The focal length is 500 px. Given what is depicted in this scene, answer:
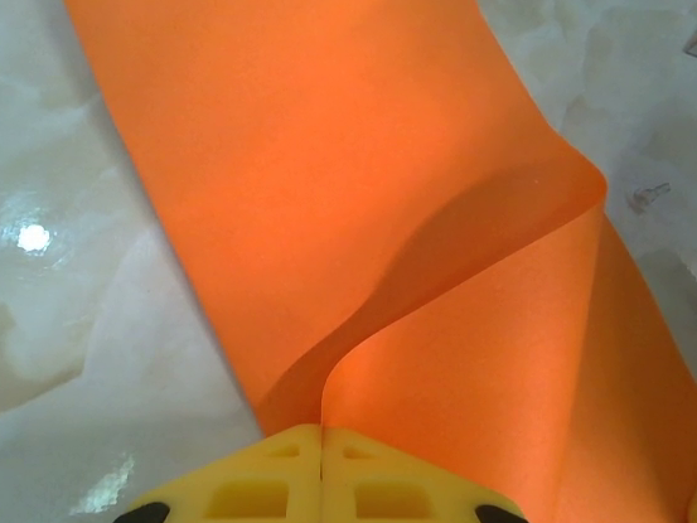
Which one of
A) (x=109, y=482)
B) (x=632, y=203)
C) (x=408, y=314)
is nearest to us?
(x=109, y=482)

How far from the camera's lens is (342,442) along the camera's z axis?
8.3 centimetres

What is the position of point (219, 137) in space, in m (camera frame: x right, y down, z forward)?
(-0.027, -0.026, 0.104)

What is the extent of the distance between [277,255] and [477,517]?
6.0cm

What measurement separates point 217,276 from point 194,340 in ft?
0.044

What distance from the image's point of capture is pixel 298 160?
0.107m

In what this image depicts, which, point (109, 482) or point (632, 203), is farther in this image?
point (632, 203)

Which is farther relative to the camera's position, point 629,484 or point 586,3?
point 586,3

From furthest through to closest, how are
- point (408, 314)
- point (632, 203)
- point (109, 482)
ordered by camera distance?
1. point (632, 203)
2. point (408, 314)
3. point (109, 482)

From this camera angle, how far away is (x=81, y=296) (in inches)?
3.59

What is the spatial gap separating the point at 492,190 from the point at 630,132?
0.158 feet

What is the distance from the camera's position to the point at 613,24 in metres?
0.143

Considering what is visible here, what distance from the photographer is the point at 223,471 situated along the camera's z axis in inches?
2.82

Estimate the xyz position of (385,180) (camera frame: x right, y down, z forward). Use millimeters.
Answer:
(8, -18, 111)

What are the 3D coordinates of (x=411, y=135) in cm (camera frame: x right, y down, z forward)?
(1.4, -2.9, 11.5)

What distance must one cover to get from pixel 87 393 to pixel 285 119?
6.8cm

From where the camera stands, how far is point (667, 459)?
113 millimetres

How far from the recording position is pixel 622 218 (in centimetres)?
12.8

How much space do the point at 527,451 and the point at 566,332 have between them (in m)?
0.028

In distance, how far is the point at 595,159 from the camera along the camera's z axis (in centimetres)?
13.0

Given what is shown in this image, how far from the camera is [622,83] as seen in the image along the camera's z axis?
0.138m

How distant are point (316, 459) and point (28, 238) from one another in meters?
0.068
